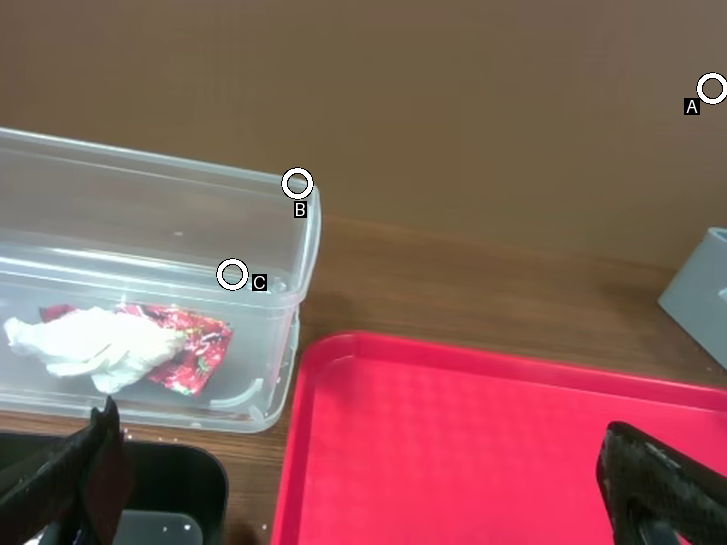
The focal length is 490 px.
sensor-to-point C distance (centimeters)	44.7
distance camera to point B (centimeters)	39.9
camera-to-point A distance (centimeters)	56.3
